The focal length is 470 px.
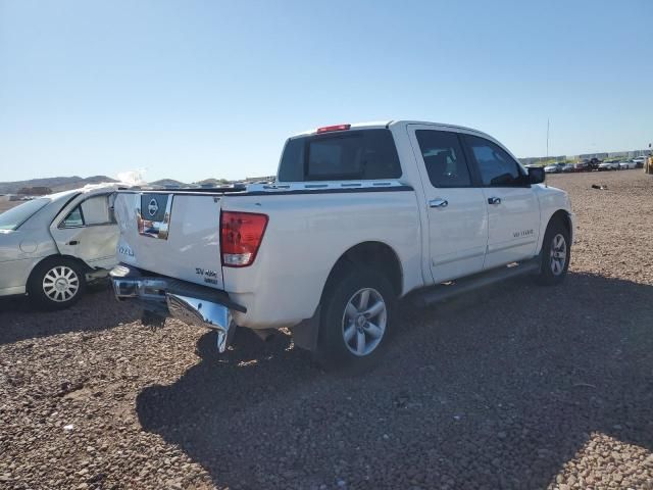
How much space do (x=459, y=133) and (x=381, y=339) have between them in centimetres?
246

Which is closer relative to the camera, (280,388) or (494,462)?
(494,462)

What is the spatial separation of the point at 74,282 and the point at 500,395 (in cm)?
529

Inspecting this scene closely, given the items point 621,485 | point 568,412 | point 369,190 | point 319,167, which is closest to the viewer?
point 621,485

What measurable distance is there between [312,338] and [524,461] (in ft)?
5.13

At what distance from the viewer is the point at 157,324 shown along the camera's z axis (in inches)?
157

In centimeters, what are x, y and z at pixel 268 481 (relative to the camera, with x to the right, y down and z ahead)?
(-31, 128, 256)

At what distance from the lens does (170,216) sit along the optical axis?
3432mm

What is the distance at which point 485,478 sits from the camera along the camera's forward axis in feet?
8.18

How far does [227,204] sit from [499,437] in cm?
221

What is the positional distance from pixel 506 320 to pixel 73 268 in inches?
209

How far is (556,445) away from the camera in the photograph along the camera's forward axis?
2.76 meters

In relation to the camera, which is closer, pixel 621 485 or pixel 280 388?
pixel 621 485

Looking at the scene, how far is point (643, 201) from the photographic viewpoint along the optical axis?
17.5 metres

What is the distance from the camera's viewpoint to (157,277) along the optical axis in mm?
3697

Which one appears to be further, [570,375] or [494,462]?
[570,375]

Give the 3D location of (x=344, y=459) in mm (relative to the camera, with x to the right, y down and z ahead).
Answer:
(102, 1232, 2709)

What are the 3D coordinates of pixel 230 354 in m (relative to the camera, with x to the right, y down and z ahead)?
(-0.89, 1.02, 4.37)

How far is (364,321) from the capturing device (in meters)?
3.85

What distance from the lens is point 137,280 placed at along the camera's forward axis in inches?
142

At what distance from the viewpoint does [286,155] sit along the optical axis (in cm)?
532

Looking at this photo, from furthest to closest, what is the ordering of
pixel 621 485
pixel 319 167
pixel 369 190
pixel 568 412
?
1. pixel 319 167
2. pixel 369 190
3. pixel 568 412
4. pixel 621 485

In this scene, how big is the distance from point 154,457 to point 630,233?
417 inches
